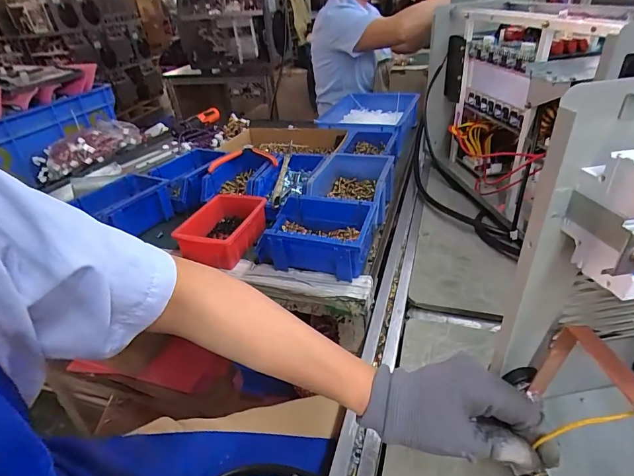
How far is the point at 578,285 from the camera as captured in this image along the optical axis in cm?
29.5

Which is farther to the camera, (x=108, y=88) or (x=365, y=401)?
(x=108, y=88)

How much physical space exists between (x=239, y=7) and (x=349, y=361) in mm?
1986

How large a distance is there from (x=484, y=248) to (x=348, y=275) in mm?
232

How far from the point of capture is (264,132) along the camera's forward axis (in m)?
0.924

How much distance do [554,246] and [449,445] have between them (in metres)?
0.163

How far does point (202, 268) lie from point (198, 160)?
49.7cm

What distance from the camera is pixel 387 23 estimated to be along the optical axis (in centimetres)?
106.6

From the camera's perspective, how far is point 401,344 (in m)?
0.476

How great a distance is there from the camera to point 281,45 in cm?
182.0

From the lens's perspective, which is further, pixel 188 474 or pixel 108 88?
pixel 108 88

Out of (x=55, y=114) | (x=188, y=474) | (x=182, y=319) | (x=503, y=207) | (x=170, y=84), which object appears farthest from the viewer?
(x=170, y=84)

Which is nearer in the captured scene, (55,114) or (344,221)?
(344,221)

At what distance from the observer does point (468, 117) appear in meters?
0.772

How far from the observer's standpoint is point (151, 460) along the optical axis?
43.5cm

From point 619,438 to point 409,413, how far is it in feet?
0.586

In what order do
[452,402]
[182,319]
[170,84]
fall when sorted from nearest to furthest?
[452,402]
[182,319]
[170,84]

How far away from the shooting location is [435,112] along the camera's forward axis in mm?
826

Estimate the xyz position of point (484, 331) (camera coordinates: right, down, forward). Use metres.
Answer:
(0.209, 0.117, 0.475)

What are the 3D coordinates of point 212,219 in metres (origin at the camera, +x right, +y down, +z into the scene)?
(-0.182, -0.033, 0.665)

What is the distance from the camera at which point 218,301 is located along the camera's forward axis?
1.153 feet

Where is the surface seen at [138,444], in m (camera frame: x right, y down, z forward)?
(-0.210, 0.243, 0.449)

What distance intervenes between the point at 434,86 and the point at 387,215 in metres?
0.318
